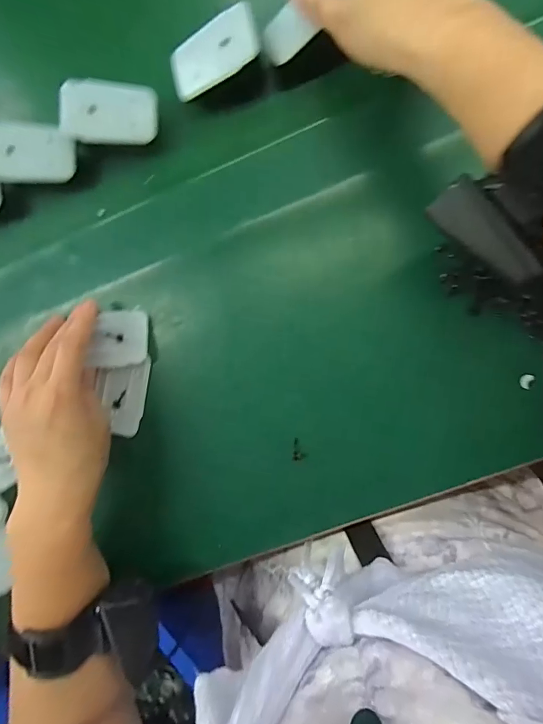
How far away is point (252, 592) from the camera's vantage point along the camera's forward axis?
1.318 feet

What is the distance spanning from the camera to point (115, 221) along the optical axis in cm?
35.4

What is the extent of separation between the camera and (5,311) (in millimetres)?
389

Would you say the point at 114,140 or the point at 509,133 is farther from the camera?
the point at 114,140

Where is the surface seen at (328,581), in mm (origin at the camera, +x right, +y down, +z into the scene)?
(36, 139, 266)

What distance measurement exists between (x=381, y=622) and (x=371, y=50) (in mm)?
323

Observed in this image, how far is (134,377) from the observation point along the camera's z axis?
0.337m

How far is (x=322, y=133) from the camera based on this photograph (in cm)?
34.4

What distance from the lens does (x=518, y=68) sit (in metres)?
0.202

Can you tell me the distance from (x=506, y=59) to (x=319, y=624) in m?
0.315

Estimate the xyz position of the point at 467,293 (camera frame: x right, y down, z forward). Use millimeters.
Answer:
(145, -51, 310)

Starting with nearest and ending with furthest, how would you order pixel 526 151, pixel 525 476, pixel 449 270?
1. pixel 526 151
2. pixel 449 270
3. pixel 525 476

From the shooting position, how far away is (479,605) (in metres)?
0.227

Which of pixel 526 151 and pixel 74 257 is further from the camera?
pixel 74 257

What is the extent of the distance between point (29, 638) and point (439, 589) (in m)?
0.260

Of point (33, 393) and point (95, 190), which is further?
point (95, 190)

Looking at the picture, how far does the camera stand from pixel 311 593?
0.263 metres

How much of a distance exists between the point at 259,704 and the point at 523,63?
34.6 cm

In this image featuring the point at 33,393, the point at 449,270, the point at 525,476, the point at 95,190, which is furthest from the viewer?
the point at 525,476

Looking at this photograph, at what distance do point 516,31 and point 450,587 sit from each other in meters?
0.299

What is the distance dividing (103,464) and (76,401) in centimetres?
4.9

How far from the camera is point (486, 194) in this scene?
0.752 ft

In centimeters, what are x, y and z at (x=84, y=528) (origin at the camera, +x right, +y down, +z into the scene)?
(-12.9, 11.5, 28.9)
